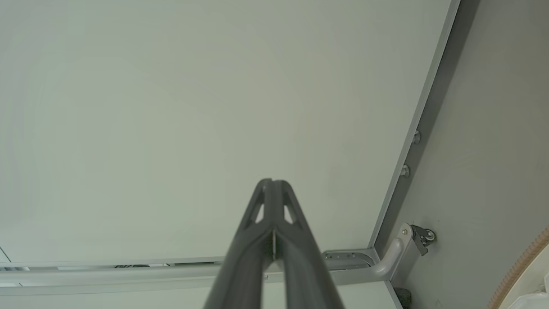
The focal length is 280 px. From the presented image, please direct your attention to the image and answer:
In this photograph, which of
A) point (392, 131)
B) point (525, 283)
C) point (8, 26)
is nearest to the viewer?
point (525, 283)

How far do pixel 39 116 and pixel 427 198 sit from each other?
0.934 meters

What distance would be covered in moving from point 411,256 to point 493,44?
57.0 centimetres

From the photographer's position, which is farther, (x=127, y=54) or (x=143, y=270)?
(x=143, y=270)

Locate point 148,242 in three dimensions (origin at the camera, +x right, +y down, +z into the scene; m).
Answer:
(-0.363, 0.256, 0.771)

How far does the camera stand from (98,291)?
690mm

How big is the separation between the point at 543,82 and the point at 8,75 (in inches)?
37.22

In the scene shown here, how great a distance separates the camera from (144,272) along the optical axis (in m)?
0.740

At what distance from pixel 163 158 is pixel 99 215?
25.5cm

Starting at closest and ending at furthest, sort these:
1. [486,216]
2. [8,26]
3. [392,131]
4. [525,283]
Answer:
[525,283] → [8,26] → [486,216] → [392,131]

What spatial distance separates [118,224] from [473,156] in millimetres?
872

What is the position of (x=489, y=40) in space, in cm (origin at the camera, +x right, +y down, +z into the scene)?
(42.0, -22.2, 54.5)

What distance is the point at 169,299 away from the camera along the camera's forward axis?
0.692 metres

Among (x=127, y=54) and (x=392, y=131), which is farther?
(x=392, y=131)

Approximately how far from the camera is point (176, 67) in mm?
546

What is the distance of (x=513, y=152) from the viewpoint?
1.628ft

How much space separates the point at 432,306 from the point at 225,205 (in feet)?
1.976

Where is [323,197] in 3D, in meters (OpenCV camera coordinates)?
(0.138, 0.122, 0.773)

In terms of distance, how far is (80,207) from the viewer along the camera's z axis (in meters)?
0.674

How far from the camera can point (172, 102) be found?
0.579 m

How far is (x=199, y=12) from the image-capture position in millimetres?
506

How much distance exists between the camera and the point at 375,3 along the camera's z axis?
0.530 m

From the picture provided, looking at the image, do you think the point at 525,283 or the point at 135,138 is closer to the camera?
the point at 525,283
